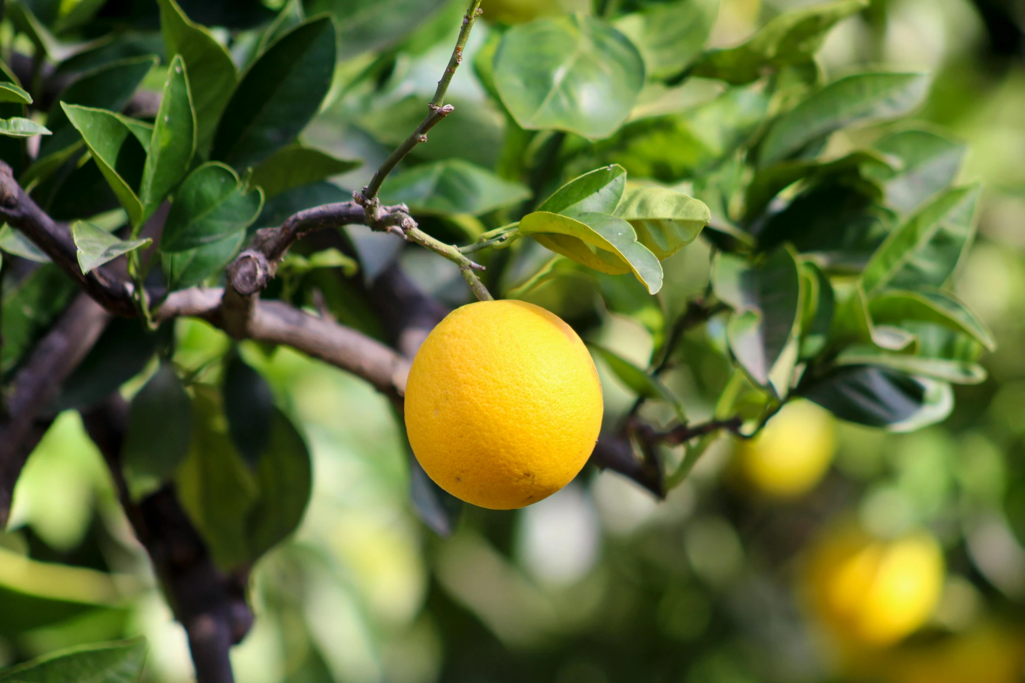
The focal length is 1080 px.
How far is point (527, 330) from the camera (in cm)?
26.1
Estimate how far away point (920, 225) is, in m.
0.355
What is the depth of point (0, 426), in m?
0.337
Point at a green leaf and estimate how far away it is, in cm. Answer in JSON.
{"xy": [216, 484], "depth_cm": 41.3}
